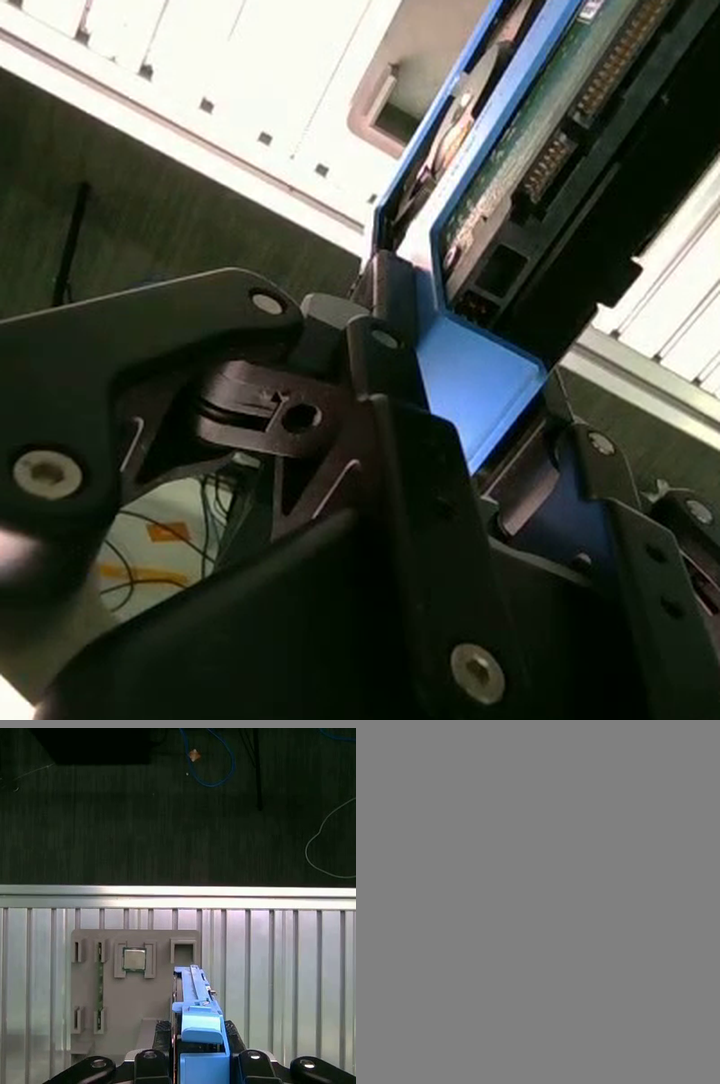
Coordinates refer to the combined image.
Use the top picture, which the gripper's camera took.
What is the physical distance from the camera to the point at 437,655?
0.065m

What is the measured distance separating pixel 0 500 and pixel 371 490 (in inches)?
1.58

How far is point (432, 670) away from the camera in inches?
2.49

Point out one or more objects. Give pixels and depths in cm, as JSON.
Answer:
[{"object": "disk", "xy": [582, 100], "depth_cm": 11.5}]

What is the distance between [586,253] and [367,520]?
6.6 cm

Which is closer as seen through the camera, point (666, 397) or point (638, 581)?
point (638, 581)

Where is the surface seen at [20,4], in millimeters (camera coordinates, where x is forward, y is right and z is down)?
(429, -197, -207)

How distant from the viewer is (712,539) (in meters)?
0.110

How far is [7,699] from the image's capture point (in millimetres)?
65

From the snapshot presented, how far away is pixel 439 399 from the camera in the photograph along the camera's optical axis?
0.135m

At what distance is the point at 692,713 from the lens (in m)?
0.072

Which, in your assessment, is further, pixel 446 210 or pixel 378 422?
pixel 446 210

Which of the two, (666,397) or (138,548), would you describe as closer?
(666,397)

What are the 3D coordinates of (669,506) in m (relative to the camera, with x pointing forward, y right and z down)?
(0.118, 0.053, 0.025)

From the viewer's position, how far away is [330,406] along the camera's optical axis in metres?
0.113

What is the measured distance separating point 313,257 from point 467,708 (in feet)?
4.336

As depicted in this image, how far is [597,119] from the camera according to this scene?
4.47 inches

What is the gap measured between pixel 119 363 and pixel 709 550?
0.306 ft
